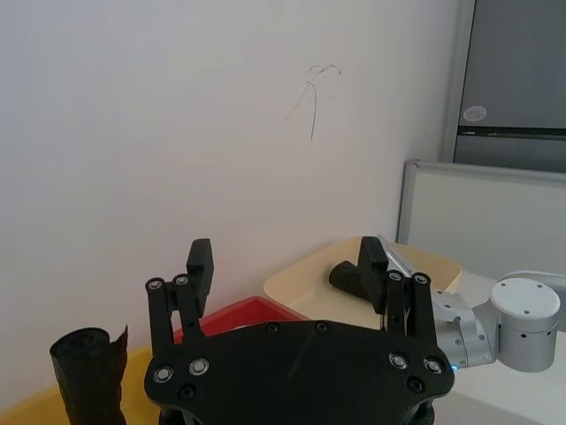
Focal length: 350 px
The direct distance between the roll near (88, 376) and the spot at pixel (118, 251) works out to 176 millimetres.
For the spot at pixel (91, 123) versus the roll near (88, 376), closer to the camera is the roll near (88, 376).
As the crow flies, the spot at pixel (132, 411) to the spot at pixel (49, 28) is 451 millimetres.
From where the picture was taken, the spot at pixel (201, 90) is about 491 millimetres away.
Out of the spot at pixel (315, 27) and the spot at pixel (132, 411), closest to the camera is the spot at pixel (132, 411).
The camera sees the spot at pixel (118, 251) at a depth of 444 millimetres.
